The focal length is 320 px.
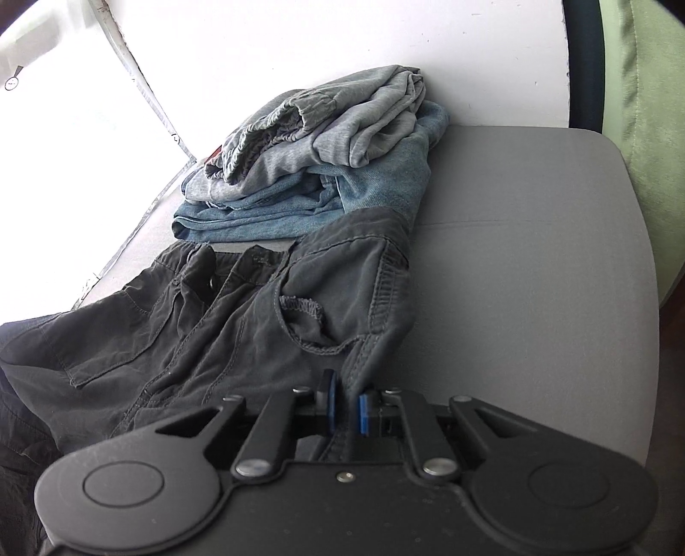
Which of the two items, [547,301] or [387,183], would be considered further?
[387,183]

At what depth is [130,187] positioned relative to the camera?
0.486 m

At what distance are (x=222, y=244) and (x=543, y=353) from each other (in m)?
0.345

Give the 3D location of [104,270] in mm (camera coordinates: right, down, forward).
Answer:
(-453, -49, 459)

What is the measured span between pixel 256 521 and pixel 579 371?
0.641 ft

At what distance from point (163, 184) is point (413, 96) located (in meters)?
0.525

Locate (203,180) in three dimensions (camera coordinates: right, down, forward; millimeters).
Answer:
(-176, -140, 337)

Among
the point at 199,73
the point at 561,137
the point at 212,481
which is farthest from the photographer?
the point at 199,73

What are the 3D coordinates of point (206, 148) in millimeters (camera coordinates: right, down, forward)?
(-298, -311, 567)

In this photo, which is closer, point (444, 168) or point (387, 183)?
point (387, 183)

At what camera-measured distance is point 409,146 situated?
10.21 inches

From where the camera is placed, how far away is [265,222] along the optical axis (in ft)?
1.092

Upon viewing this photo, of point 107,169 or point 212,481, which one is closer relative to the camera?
point 212,481

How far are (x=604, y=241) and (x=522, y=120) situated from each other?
0.222 m

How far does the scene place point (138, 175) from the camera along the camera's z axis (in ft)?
1.620

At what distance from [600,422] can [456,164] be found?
28.5 cm

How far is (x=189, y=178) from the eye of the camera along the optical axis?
14.37 inches

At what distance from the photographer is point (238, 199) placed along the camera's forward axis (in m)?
0.322

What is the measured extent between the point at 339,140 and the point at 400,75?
17.0cm

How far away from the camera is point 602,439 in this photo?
0.127m

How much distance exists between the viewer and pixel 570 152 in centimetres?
27.6

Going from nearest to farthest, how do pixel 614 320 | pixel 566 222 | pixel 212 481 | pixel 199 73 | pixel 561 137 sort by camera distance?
1. pixel 212 481
2. pixel 614 320
3. pixel 566 222
4. pixel 561 137
5. pixel 199 73

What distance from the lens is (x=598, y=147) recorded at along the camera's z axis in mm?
268
